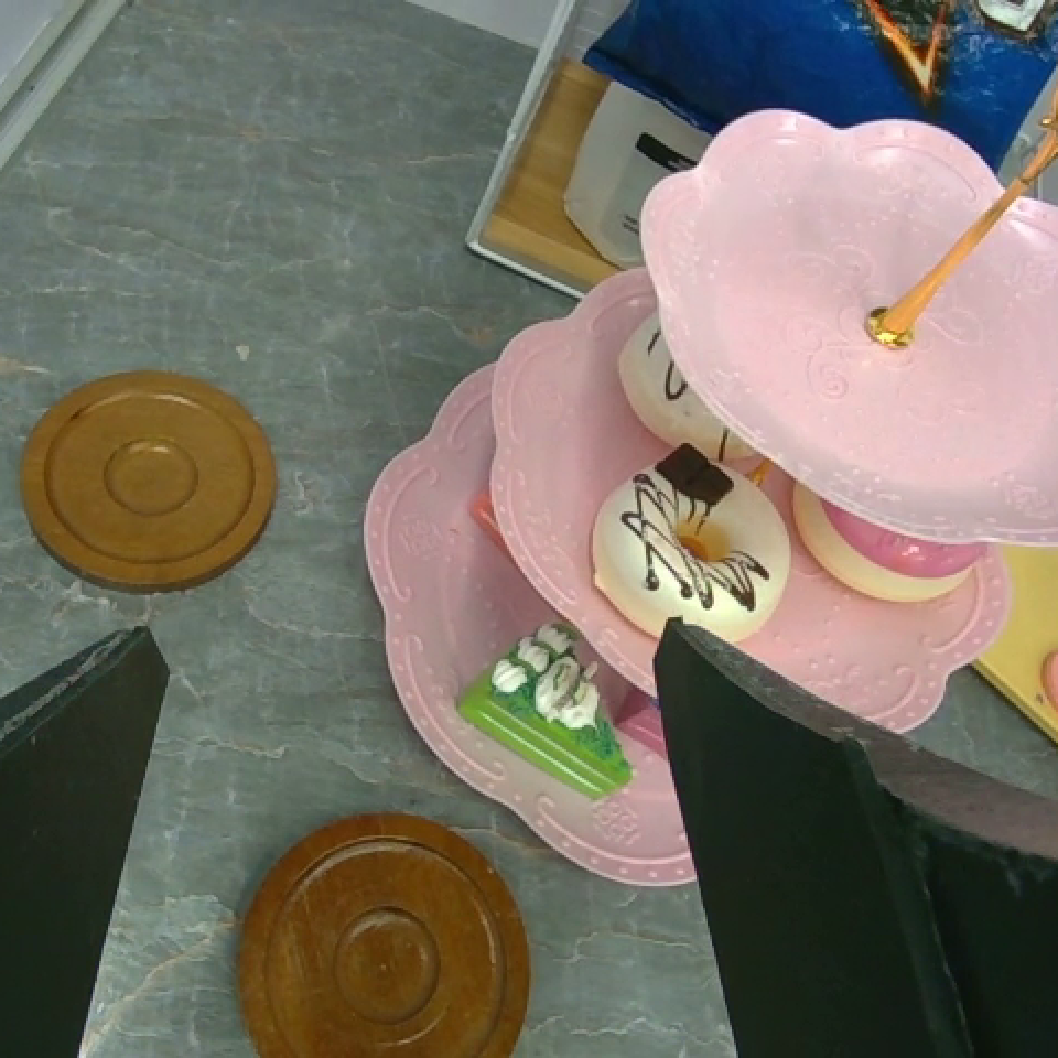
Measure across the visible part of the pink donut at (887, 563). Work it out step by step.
Physical size ≈ 6.0 cm
Edges: (799, 529), (961, 580)
Apparent size = √((961 - 799)² + (580 - 529)²) = 170 px
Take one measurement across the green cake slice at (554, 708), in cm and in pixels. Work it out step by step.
Physical size ≈ 7.3 cm
Edges: (503, 657), (627, 781)
Apparent size = √((627 - 503)² + (781 - 657)²) = 175 px
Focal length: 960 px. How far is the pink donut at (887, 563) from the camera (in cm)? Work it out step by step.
Distance from the camera = focal length × physical size / apparent size = 960 × 6.0 / 170 = 33.9 cm
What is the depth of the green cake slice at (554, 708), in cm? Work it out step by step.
Distance from the camera = focal length × physical size / apparent size = 960 × 7.3 / 175 = 40.0 cm
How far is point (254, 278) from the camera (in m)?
0.501
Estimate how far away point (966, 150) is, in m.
0.301
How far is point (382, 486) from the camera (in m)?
0.433
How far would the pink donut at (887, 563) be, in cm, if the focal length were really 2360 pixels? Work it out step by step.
Distance from the camera = focal length × physical size / apparent size = 2360 × 6.0 / 170 = 83.3 cm
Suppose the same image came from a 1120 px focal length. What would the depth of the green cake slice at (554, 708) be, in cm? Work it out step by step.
Distance from the camera = focal length × physical size / apparent size = 1120 × 7.3 / 175 = 46.7 cm
